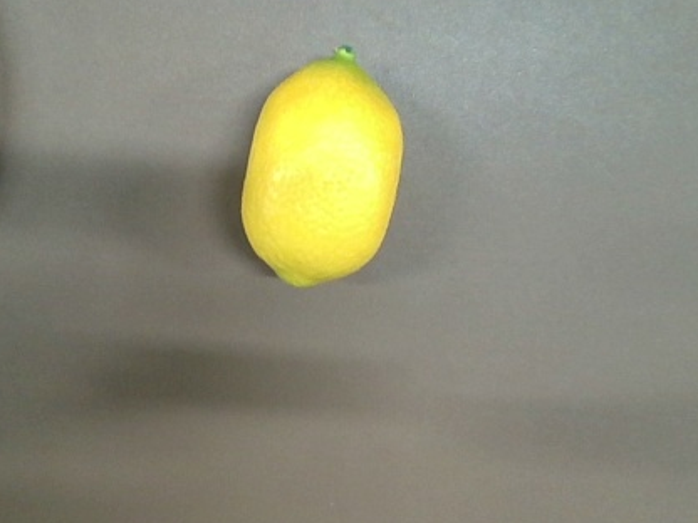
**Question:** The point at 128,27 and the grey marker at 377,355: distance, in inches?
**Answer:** I don't see the grey marker anywhere in the frame.

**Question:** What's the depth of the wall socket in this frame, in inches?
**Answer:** The camera can't see the wall socket from here.

